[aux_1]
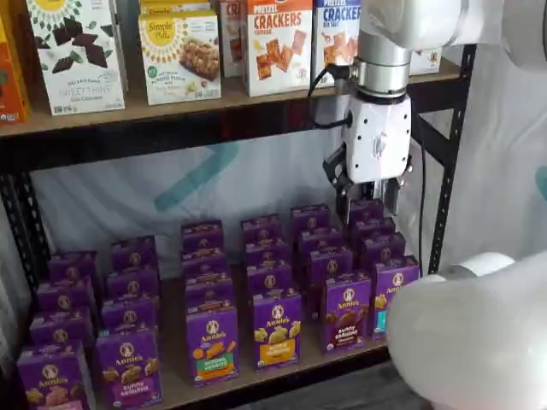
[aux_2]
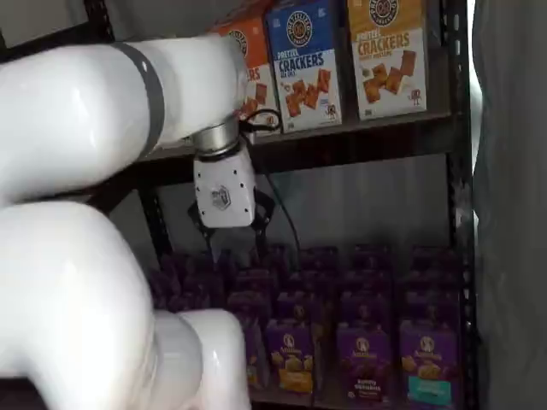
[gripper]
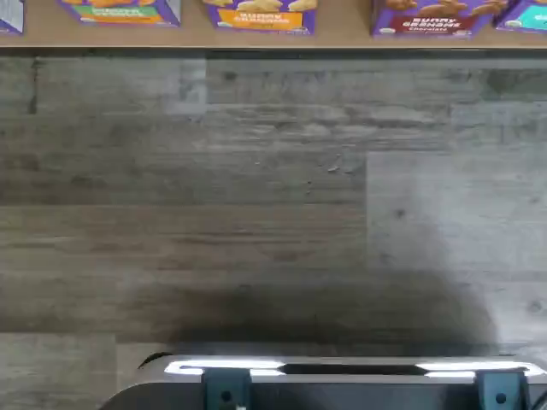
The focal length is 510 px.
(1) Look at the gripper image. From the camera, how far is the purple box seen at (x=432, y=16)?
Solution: 63.7 centimeters
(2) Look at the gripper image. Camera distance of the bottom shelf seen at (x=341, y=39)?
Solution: 72.4 centimeters
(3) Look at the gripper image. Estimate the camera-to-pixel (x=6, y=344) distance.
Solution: 80.6 centimeters
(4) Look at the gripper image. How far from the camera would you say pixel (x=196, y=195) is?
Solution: 79.8 centimeters
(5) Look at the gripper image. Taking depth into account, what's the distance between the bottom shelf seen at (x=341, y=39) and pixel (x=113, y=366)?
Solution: 59.4 centimeters
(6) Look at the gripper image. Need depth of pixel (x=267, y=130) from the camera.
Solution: 79.5 centimeters
